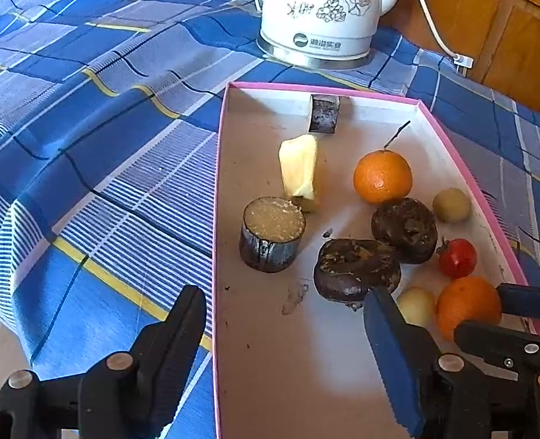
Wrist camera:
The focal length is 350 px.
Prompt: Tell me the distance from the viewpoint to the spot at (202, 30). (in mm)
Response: 410 mm

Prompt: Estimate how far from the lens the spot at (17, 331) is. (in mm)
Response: 172 mm

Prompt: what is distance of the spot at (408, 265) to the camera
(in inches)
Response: 8.4 in

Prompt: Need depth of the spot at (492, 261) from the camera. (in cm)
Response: 20.7 cm

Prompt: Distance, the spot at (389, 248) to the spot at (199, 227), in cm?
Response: 11.6 cm

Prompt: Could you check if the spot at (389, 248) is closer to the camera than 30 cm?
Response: yes

